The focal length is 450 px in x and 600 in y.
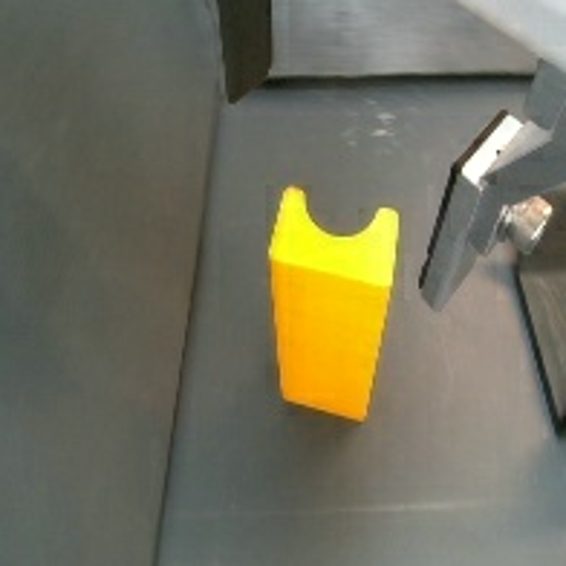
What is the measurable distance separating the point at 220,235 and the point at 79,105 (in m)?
0.104

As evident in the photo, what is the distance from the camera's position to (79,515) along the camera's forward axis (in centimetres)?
19.9

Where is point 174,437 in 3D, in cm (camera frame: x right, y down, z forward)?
(-5.9, 6.3, 25.1)

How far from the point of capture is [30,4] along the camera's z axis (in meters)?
0.252

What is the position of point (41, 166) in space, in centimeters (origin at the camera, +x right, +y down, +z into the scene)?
(-12.1, -4.4, 23.0)

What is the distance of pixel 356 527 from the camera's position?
0.227m

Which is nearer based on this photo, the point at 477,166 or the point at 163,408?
the point at 477,166

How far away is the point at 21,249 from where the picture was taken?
8.33 inches

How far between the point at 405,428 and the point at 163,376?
13.4 cm

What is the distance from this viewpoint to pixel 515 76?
0.359 meters

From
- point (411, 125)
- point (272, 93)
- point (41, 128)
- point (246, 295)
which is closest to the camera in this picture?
point (41, 128)

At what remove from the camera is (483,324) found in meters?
0.271

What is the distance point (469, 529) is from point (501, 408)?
55mm

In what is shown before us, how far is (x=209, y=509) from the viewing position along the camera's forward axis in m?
0.234

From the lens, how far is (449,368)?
26.0cm

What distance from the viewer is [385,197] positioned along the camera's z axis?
1.041ft

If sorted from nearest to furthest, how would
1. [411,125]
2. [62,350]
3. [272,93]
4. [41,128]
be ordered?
[62,350], [41,128], [411,125], [272,93]

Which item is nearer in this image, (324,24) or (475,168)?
(475,168)

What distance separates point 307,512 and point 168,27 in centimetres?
27.4

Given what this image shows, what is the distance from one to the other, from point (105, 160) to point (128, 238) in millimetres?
37

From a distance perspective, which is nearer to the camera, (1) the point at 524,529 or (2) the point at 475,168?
(2) the point at 475,168

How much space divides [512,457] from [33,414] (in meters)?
0.233

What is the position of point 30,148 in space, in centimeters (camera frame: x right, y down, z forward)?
(-12.6, -5.0, 22.8)
